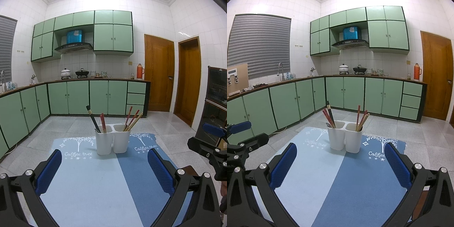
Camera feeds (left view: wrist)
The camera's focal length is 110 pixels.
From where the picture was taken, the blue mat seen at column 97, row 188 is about 0.3 m away.
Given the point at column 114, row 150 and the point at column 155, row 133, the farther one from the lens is the point at column 155, row 133.
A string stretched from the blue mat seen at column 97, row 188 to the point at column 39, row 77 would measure 3.0 m.
